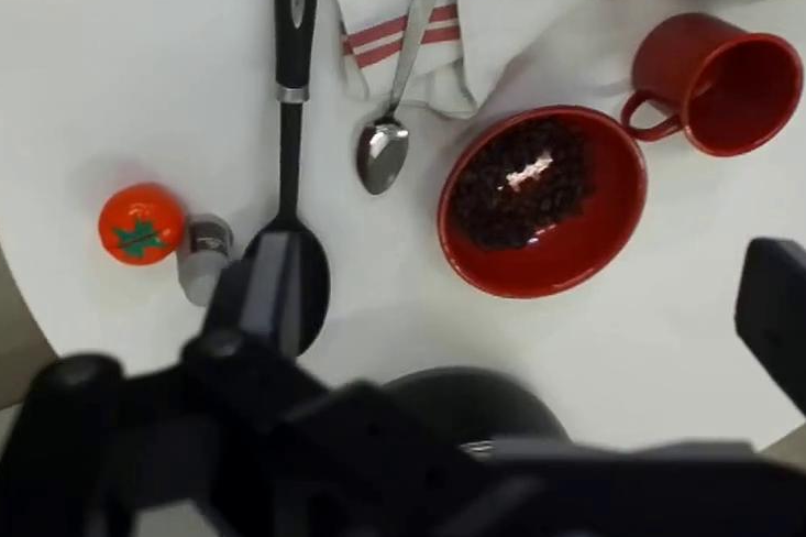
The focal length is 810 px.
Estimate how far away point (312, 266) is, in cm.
61.5
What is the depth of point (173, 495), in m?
0.116
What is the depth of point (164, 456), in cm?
11.3
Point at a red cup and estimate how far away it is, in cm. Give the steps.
Location: (738, 76)
Endpoints: (699, 149), (730, 25)
Size in the image = sqrt((730 - 699)^2 + (149 - 25)^2) = 128 px
Real size: about 8.4 cm
Depth = focal length * real size / size in the image = 810 * 8.4 / 128 = 53.2 cm
